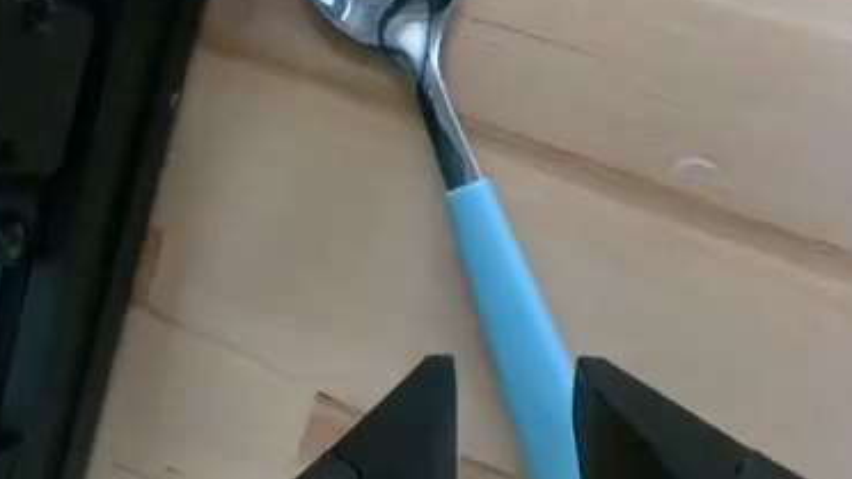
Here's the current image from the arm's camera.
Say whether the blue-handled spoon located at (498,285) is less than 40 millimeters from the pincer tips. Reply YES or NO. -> YES
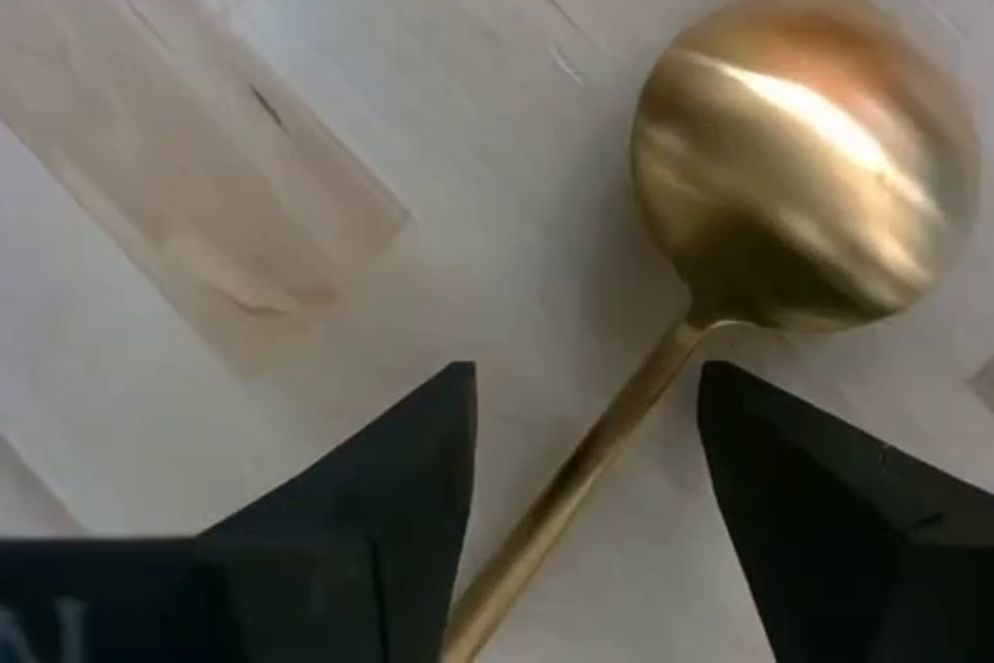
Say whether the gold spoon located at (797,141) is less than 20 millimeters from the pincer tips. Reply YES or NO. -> NO
